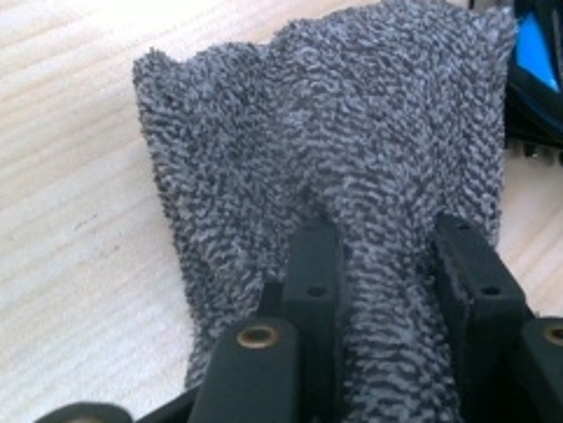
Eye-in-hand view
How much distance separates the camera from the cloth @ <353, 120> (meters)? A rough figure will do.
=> 0.09 meters
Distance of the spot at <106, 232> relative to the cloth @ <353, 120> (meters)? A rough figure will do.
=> 0.08 meters
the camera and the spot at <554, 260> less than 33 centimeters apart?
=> Yep
